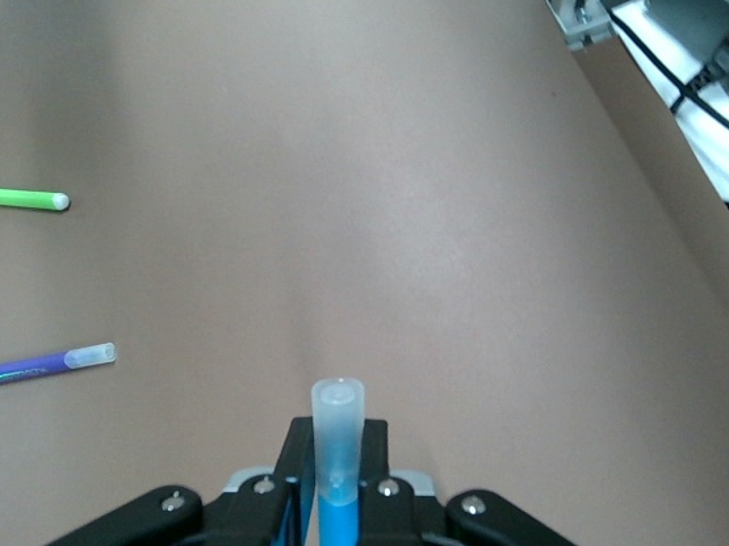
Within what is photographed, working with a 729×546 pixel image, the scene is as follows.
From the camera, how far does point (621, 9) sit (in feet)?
1.41

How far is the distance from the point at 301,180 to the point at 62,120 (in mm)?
260

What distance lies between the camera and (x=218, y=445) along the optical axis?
1.221 ft

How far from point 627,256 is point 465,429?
6.72 inches

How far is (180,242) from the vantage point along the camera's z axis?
1.408 ft

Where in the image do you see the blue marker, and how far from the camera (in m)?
(338,540), 0.147 m

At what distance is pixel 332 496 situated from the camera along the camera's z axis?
0.14 m

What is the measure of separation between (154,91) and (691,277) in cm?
48.6

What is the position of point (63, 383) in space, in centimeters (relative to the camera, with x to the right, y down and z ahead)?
(-24.0, 8.9, 40.9)

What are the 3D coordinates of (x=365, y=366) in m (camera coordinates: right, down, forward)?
(0.001, 0.068, 0.370)

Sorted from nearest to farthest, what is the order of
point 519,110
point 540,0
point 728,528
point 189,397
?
1. point 728,528
2. point 189,397
3. point 519,110
4. point 540,0

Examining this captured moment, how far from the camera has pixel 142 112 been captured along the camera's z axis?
0.48m

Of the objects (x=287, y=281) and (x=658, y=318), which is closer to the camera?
(x=658, y=318)

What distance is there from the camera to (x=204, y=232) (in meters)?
0.43

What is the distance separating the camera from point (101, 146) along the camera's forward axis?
1.561 ft

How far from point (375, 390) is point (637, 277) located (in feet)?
0.67

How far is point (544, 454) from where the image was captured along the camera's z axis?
333 mm

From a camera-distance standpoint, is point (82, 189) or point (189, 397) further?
point (82, 189)
